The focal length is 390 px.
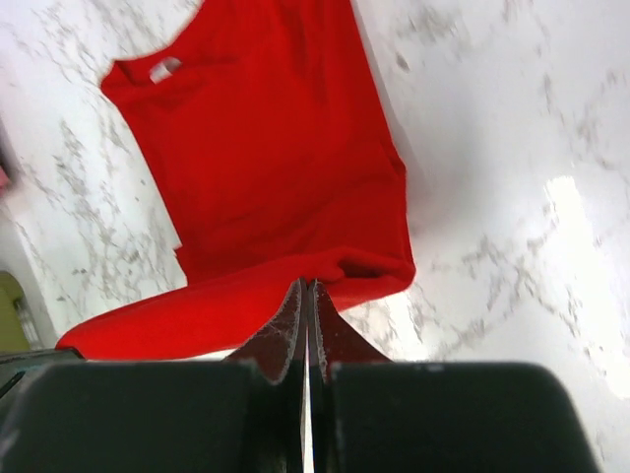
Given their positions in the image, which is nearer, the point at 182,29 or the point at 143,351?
the point at 143,351

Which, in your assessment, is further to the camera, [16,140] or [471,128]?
[16,140]

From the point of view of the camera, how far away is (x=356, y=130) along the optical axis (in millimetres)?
280

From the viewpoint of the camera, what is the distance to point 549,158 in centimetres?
23.7

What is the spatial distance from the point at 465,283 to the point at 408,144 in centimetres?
10.8

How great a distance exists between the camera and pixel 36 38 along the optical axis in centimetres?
44.6

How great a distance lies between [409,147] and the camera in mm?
275

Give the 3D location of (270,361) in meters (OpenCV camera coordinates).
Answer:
(-0.009, 0.025, 0.077)

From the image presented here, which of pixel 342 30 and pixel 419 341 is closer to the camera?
pixel 342 30

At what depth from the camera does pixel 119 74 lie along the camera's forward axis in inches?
14.94

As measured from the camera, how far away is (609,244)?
0.23m

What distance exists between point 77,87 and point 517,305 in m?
0.49

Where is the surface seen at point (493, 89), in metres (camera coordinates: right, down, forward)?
(0.115, -0.094, 0.243)

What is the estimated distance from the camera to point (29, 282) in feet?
1.89

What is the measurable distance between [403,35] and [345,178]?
10.5cm

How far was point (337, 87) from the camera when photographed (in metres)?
0.28
